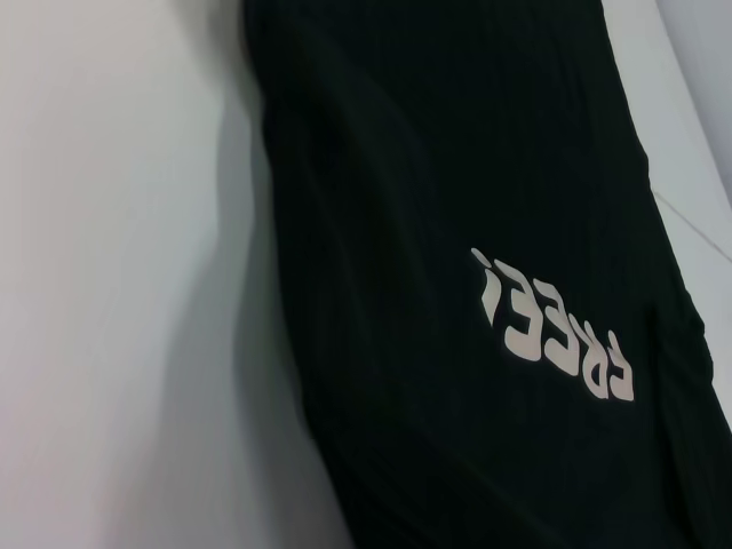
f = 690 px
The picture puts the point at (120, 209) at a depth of 0.198 m.
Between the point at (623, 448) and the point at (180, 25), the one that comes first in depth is the point at (180, 25).
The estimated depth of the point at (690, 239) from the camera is 0.714 m.
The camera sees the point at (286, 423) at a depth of 0.216 m.
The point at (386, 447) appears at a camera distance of 0.208 m.
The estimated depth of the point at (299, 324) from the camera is 0.221 m.
